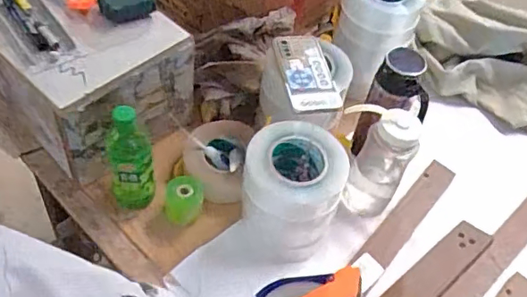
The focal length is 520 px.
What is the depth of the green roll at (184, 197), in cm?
84.1
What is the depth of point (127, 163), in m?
0.756
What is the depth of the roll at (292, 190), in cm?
78.4
